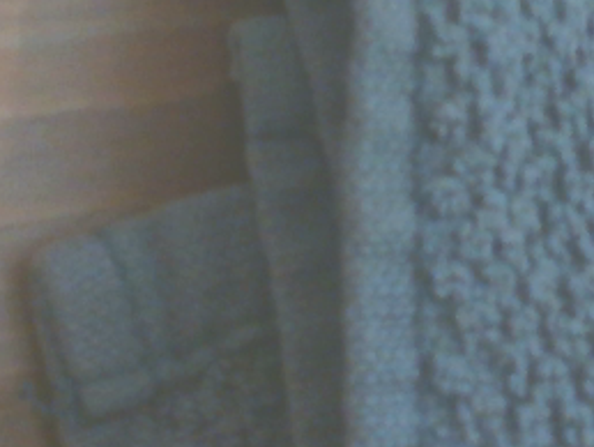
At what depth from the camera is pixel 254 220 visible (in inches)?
5.50

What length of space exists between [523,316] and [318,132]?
1.06 inches

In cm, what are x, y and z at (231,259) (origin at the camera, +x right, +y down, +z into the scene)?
(-0.7, 0.4, 13.9)

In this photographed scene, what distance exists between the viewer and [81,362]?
13.4 centimetres

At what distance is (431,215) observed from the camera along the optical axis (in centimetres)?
13.2

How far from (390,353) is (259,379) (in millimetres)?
15

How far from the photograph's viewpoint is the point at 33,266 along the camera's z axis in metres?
0.133

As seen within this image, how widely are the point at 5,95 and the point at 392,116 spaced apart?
37 millimetres

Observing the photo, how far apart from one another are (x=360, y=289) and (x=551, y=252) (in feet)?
0.074

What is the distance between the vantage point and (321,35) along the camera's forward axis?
0.139 meters

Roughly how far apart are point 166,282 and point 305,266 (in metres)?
0.014

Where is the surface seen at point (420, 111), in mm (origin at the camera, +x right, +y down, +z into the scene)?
(12, -11, 133)

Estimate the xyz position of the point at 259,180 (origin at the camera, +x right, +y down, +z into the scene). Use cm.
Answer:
(-0.4, -0.4, 13.9)

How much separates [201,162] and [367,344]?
3.0 centimetres

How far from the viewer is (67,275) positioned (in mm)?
133

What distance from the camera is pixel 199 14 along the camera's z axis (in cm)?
14.6

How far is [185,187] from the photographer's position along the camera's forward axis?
0.145 m

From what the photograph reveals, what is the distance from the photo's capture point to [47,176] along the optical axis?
0.137 meters
